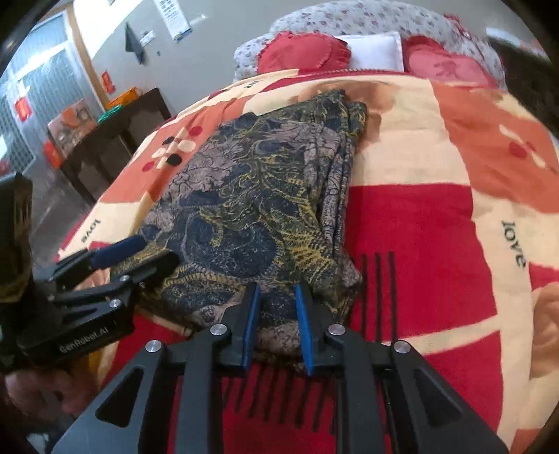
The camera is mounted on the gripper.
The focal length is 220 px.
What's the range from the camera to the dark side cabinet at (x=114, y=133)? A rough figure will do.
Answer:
Relative to the camera, the dark side cabinet at (x=114, y=133) sits at a depth of 114 centimeters.
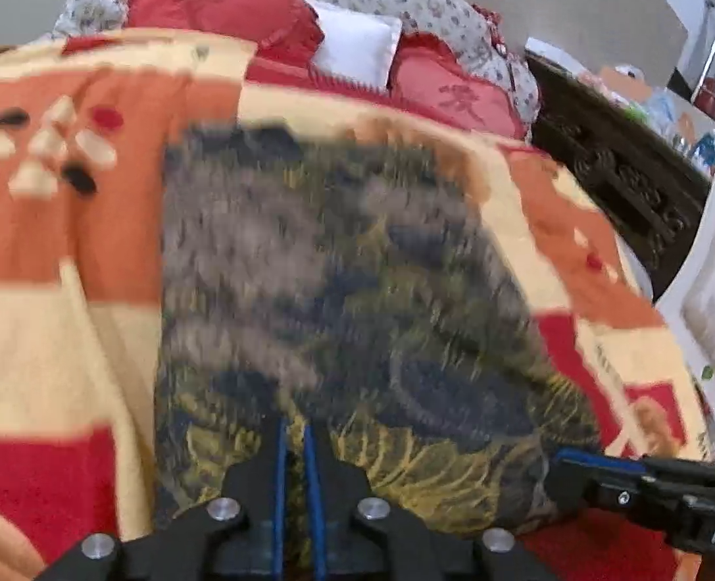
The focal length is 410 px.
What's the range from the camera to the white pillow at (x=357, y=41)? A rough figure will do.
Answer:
Relative to the camera, the white pillow at (x=357, y=41) sits at a depth of 77 centimeters.
